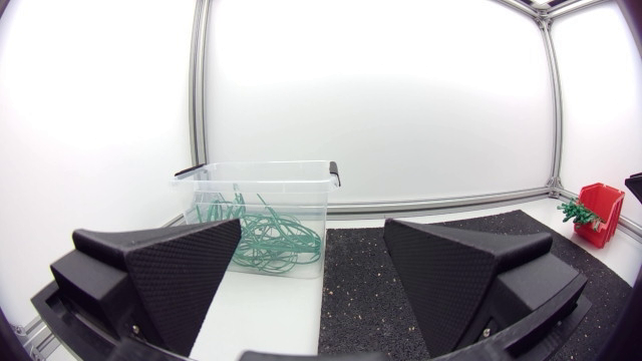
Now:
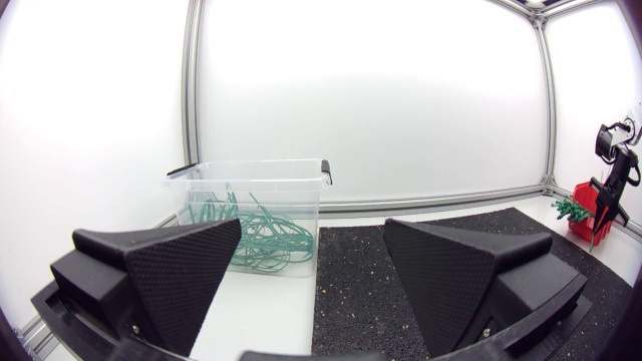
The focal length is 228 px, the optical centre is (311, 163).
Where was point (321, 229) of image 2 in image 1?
[328, 230]
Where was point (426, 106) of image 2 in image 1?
[434, 108]
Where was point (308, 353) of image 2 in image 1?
[313, 354]
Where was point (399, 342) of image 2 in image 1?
[405, 344]
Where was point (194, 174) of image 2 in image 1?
[201, 175]
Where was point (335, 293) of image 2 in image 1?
[342, 294]
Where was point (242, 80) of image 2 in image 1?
[249, 81]
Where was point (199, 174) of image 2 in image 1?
[206, 175]
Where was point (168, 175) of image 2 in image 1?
[175, 176]
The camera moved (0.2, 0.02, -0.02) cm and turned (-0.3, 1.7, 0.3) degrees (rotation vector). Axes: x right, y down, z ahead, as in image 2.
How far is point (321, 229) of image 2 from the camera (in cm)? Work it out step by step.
In image 1: (328, 230)
Lens distortion: small
With the camera's turn undone = (328, 230) rotated by (0.3, -1.7, -0.3) degrees = (322, 229)
Disparity in x = 322 − 321 = 1 px, too small to triangulate
Depth by eye ≈ 51.2 cm
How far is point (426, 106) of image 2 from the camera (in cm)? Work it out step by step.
In image 1: (434, 108)
Lens distortion: too large to triangulate
Depth by eye ≈ 59.0 cm
